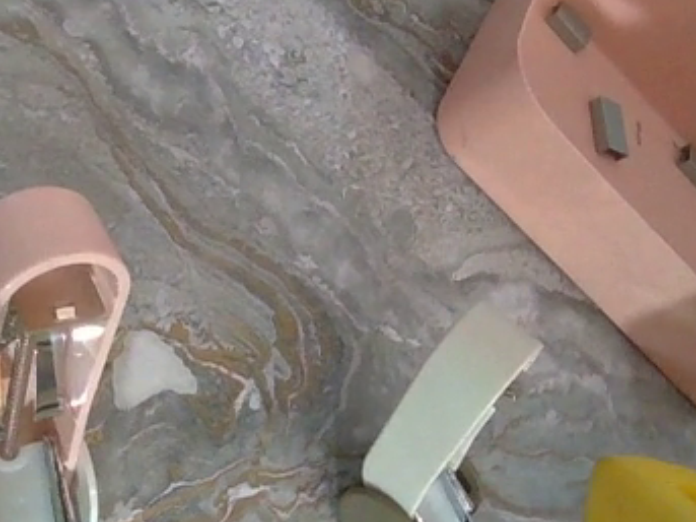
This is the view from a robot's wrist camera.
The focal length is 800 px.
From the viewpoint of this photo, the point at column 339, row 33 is 25.9cm away.
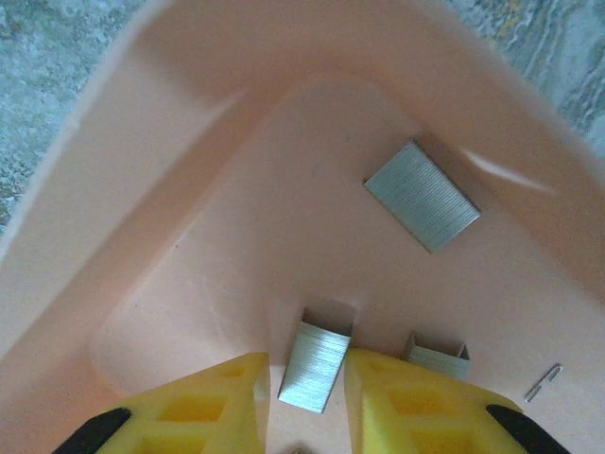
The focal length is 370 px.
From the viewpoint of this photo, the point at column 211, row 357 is 10.1cm away.
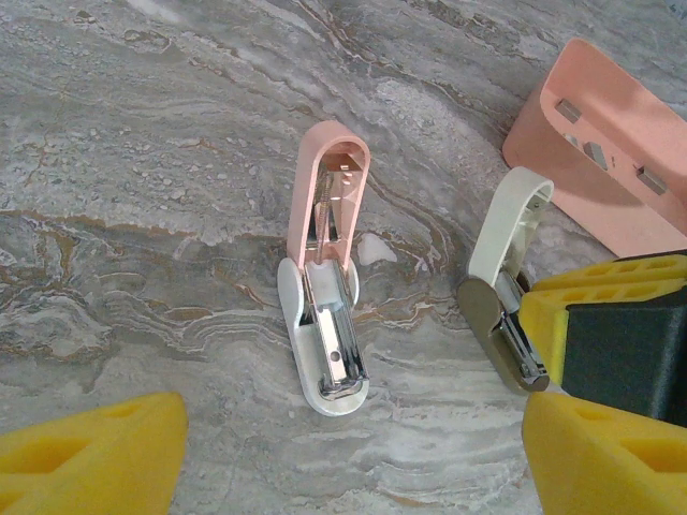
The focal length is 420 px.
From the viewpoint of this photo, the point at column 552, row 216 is 28.3cm away.
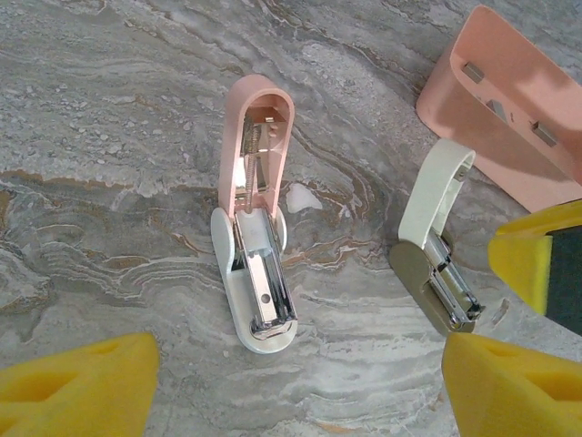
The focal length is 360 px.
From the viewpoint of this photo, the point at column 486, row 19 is 30.0cm away.
